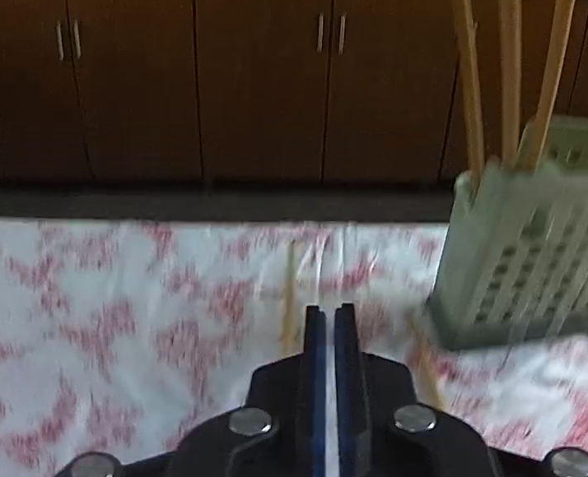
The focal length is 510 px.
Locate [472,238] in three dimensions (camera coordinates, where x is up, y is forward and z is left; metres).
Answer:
(-0.001, 0.278, -0.102)

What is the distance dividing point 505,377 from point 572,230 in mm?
108

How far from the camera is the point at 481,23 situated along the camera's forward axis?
1275 mm

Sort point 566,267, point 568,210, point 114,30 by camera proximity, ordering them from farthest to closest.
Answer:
point 114,30 → point 566,267 → point 568,210

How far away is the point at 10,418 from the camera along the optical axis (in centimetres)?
26.4

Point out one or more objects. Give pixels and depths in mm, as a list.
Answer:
- tablecloth (2,361): 298 mm

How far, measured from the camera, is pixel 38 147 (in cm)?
149.4

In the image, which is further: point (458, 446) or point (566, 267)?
point (566, 267)

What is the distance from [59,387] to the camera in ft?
0.943

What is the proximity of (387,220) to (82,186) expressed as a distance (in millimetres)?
1026

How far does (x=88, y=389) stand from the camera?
29.0 cm

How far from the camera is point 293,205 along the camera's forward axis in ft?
5.159

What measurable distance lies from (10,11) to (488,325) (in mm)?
1514

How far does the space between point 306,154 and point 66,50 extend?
800 mm

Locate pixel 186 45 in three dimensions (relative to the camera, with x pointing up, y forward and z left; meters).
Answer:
(0.531, 1.314, 0.306)

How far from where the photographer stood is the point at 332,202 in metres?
1.586

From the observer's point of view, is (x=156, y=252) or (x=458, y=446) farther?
(x=156, y=252)

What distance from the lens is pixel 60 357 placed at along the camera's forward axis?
0.308 m
